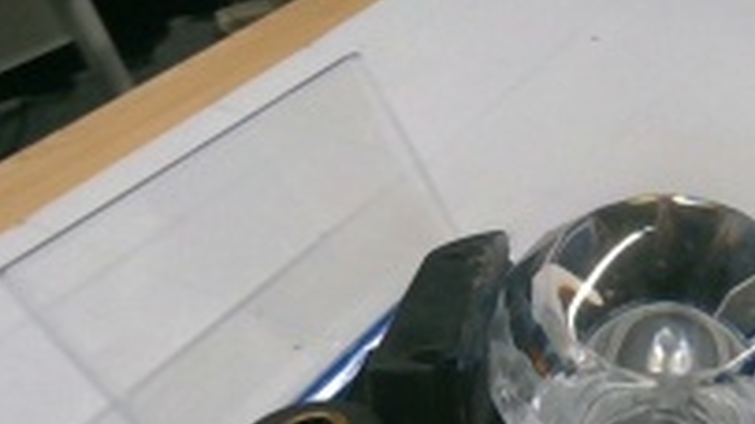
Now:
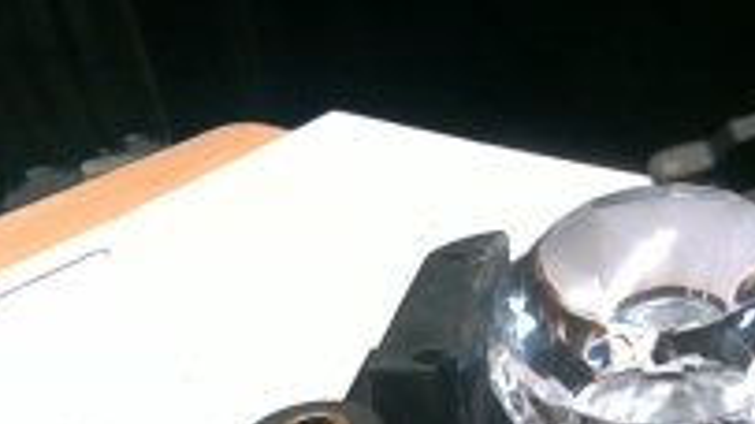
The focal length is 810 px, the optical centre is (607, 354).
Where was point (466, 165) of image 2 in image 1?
out of view
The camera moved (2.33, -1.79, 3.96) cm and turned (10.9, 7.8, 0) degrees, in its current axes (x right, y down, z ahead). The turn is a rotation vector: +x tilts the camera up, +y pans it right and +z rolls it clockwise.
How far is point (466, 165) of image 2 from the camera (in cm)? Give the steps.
In image 1: out of view, so can't triangulate
Estimated depth: about 54.1 cm
